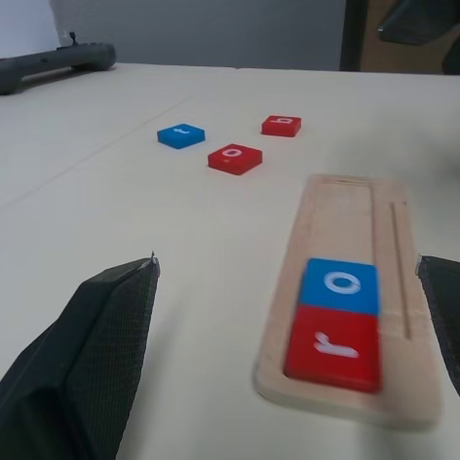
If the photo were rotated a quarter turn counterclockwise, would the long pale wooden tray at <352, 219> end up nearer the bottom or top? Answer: top
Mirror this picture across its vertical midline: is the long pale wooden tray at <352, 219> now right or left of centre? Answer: left
